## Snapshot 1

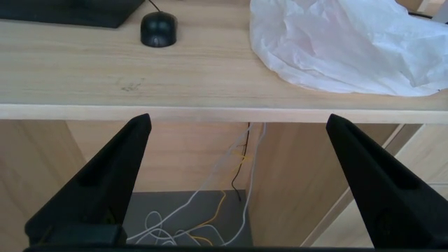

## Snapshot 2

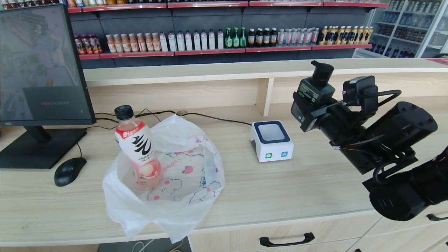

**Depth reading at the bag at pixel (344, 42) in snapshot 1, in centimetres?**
Approx. 24.8 centimetres

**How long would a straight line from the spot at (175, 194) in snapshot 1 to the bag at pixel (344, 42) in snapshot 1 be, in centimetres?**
Approx. 112.1 centimetres

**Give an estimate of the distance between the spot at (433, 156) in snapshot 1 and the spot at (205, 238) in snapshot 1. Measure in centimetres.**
Approx. 97.1 centimetres

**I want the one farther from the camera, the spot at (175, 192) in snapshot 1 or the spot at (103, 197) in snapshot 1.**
The spot at (175, 192) in snapshot 1

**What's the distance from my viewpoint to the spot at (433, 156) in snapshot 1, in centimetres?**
Approx. 31.1 centimetres

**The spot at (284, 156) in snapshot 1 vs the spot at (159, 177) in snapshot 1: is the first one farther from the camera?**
No

